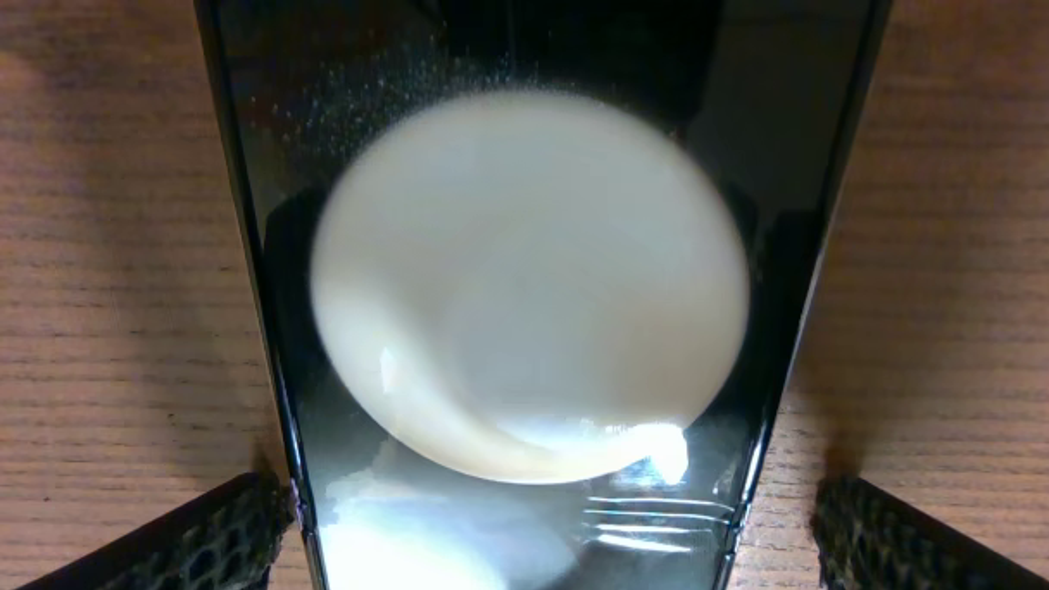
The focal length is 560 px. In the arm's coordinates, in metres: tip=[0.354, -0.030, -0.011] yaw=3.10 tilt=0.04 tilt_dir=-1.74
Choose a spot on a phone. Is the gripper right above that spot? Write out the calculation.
Phone: pixel (439, 542)
Going straight down, the gripper lands at: (550, 509)
Offset right in the image ≈ -0.018 m
Offset up in the image ≈ -0.002 m
Image right, in the arm's axes = (cos(yaw), sin(yaw)) = (cos(3.10), sin(3.10)) = (-0.999, 0.042)
Image up, in the arm's axes = (-sin(yaw), cos(yaw)) = (-0.042, -0.999)
Move = offset right × image right + offset up × image up = -0.018 × (-0.999, 0.042) + (-0.002) × (-0.042, -0.999) = (0.018, 0.001) m
Goal = tip + move = (0.354, -0.030) + (0.018, 0.001) = (0.372, -0.029) m
Length of the move = √(0.018² + 0.001²) = 0.018 m
Lined up (within 0.02 m)? 0.018 < 0.02, so yes
